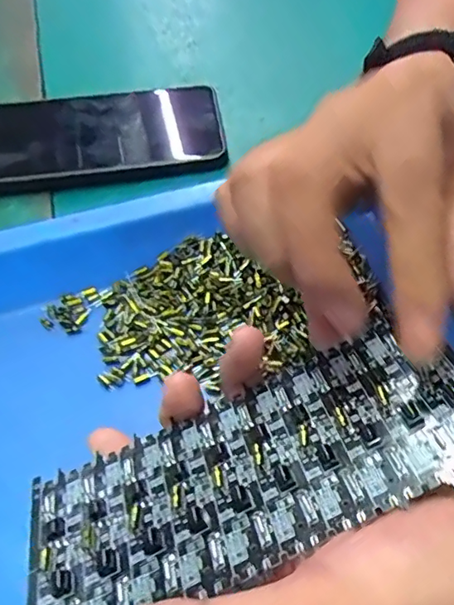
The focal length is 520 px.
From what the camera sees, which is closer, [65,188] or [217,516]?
[217,516]

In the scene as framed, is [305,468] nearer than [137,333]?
Yes

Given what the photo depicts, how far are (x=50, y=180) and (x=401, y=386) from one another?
0.29 metres

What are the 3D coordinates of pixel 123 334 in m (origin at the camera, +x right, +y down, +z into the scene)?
(-0.056, 0.021, 0.308)

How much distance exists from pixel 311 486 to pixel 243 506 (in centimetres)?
2.3

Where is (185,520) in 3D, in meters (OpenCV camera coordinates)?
(-0.014, 0.074, 0.171)

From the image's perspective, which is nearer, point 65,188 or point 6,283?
point 6,283

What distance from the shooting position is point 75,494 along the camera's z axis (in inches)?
7.82

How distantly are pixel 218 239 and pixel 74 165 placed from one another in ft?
0.40

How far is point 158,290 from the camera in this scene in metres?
0.32

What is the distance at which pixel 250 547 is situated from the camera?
15.4cm

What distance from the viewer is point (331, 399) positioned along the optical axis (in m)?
0.19

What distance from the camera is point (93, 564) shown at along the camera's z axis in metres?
0.17

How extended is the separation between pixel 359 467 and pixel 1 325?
0.809 feet

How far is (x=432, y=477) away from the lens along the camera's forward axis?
14.6 cm

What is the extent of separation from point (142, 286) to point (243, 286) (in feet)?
0.20

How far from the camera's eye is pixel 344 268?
17.1 cm

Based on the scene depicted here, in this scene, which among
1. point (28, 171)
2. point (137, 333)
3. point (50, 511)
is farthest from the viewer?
point (28, 171)

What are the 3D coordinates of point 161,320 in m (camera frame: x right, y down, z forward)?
(-0.035, 0.013, 0.310)

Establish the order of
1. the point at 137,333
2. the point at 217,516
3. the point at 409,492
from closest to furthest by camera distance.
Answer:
the point at 409,492 < the point at 217,516 < the point at 137,333

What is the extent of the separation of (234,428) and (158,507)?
39 mm

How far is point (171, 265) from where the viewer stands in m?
0.32

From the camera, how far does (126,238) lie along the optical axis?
32.3 cm
